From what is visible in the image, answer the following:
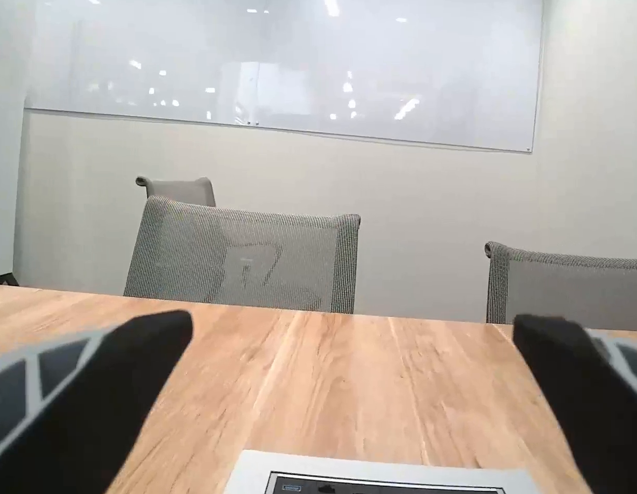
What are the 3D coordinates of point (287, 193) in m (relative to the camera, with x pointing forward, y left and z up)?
(2.649, 0.170, 0.276)

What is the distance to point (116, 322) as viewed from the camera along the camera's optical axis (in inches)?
30.03

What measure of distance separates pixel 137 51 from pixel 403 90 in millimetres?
1459

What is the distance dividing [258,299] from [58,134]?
2.27 metres

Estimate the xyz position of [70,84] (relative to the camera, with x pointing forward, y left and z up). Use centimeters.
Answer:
(269.0, 139.2, 87.8)

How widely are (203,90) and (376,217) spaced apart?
1.14 metres

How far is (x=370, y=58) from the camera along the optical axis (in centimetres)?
253.8

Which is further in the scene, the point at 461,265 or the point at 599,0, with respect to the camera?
the point at 461,265

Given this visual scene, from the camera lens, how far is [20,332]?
2.190ft

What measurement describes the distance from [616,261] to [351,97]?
182.3 centimetres

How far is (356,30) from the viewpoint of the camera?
2528mm

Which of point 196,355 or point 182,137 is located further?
point 182,137

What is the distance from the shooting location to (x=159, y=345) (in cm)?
10.1

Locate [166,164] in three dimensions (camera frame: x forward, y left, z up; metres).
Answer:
(2.690, 0.822, 0.431)

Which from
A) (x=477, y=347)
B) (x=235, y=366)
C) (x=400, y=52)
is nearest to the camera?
(x=235, y=366)

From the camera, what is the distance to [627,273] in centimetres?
99.2

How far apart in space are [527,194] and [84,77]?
248.5 centimetres

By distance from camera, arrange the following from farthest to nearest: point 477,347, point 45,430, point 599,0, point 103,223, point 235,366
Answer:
point 103,223 > point 599,0 > point 477,347 > point 235,366 > point 45,430

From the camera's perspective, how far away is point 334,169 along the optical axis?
2.61 meters

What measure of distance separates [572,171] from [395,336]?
1.65 metres

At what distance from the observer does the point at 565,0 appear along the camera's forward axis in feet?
7.04

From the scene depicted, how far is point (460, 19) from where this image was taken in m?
2.48

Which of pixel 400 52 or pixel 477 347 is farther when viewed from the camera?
pixel 400 52
